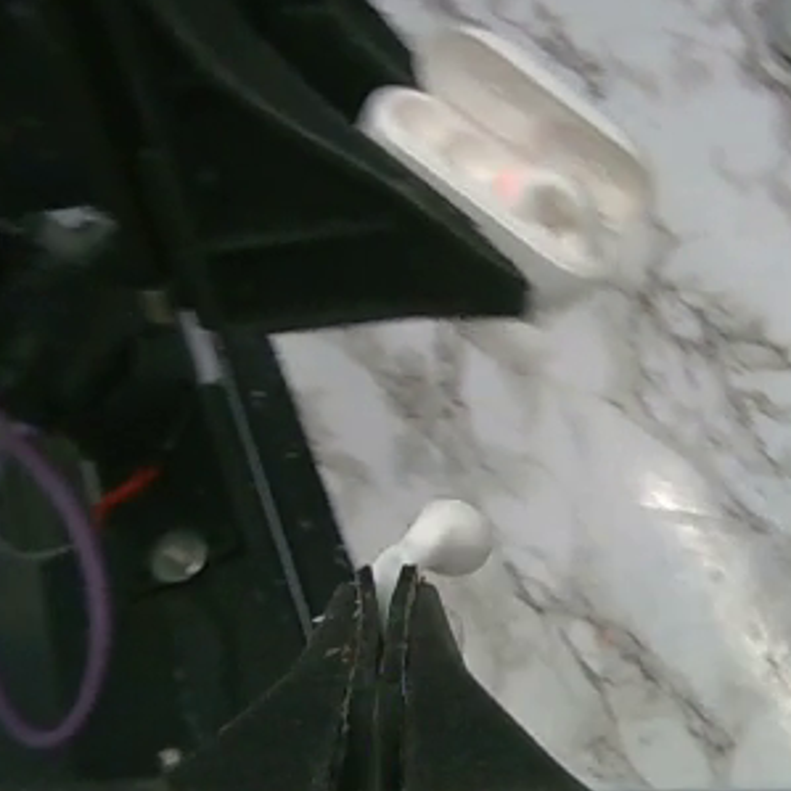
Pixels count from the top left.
Q1. How big is the white charging case along its longest side? Use metres.
A1. 0.071

Q2. How wide do my fingers need to spread to hold the white charging case? Use metres.
A2. 0.038

